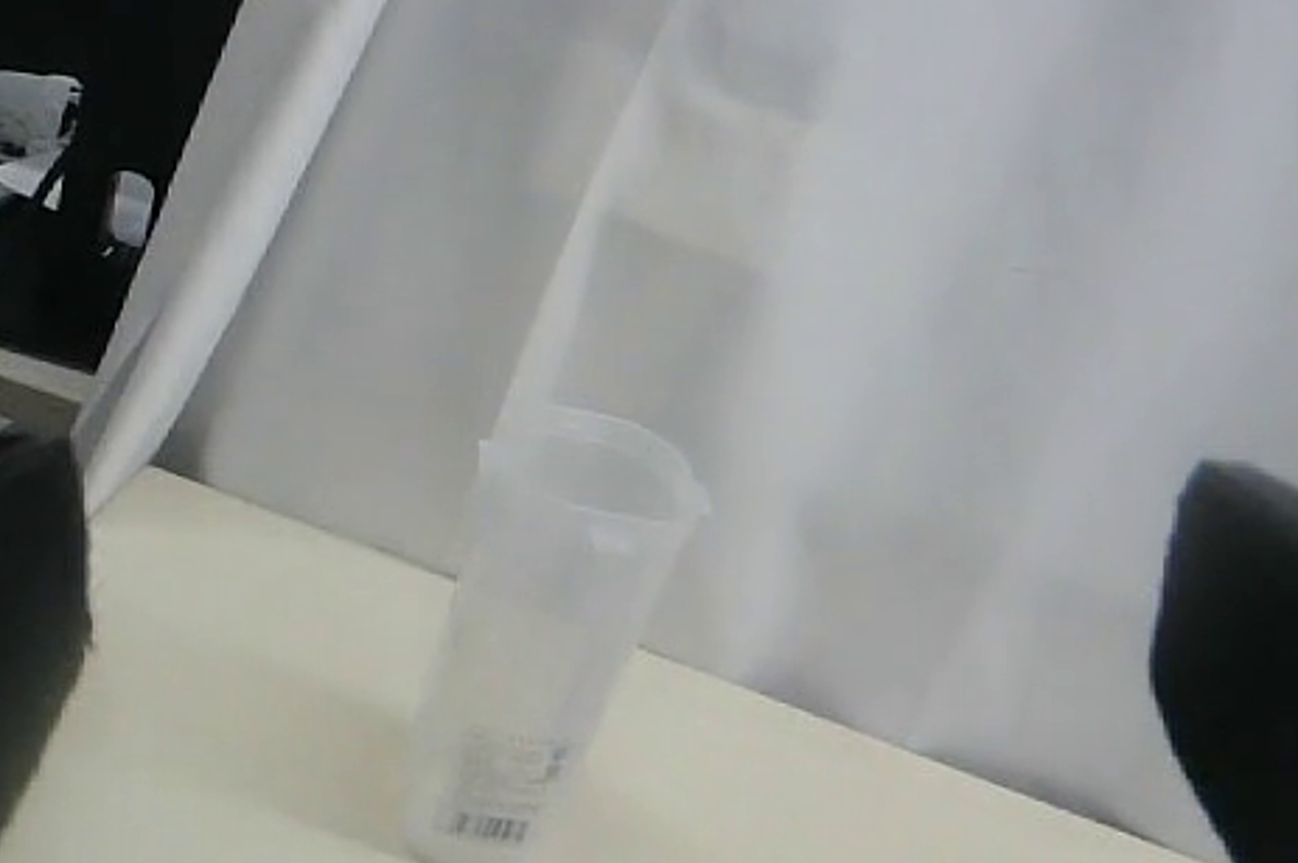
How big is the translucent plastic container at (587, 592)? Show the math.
Real size ≈ 18.2 cm
Opposite edges: (415, 852), (622, 420)
Apparent size = √((622 - 415)² + (852 - 420)²) = 479 px
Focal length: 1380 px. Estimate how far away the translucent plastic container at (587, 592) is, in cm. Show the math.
Distance = focal length × real size / apparent size = 1380 × 18.2 / 479 = 52.4 cm
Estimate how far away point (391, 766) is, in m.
0.578
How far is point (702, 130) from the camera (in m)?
0.623
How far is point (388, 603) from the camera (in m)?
0.681
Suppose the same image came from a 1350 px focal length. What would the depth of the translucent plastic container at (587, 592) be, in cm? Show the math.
Distance = focal length × real size / apparent size = 1350 × 18.2 / 479 = 51.3 cm
